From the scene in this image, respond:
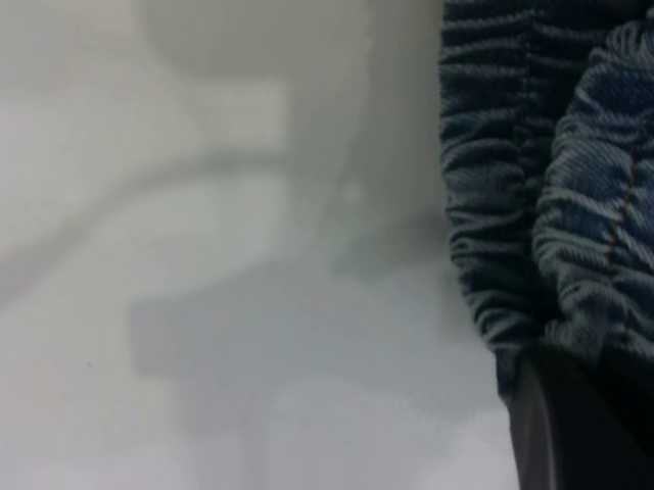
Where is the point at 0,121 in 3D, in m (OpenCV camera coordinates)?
(-0.119, -0.047, 0.227)

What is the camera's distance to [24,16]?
22.0 cm

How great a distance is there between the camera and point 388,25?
0.238 metres

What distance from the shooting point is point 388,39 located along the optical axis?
239 millimetres

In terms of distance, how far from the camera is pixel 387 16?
238mm

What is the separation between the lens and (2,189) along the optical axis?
23.1 cm

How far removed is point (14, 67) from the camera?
0.732ft

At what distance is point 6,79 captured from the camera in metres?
0.224

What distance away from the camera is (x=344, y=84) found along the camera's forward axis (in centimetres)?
23.8

